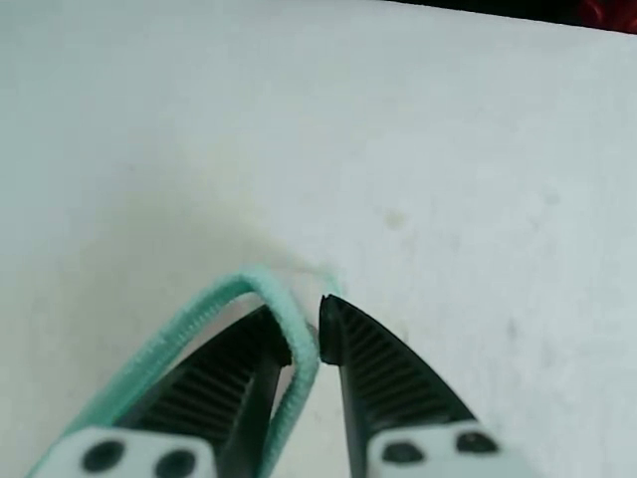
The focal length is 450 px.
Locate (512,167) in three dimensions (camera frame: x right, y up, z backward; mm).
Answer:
(125, 49, -306)

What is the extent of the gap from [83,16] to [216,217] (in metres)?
0.198

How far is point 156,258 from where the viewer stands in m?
0.304

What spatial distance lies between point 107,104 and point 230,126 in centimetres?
9.4

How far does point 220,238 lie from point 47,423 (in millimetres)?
159

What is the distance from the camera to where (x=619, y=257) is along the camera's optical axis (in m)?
0.290

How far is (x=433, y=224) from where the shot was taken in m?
0.300

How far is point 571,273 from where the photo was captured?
290mm

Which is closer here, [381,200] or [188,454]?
[188,454]

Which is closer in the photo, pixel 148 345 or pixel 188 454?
pixel 188 454

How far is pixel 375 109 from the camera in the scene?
12.58 inches

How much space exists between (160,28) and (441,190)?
9.57 inches

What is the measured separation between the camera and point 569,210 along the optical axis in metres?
0.298

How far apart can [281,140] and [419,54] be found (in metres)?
0.119

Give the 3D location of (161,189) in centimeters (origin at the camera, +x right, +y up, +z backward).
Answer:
(-11.6, 3.5, -31.5)

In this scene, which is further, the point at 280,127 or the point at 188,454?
the point at 280,127

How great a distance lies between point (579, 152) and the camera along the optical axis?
30.6cm

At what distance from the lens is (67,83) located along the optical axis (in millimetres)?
336

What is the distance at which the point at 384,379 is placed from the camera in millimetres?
99

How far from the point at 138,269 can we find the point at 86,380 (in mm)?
77

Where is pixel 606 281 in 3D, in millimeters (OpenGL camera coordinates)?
(178, -27, -288)
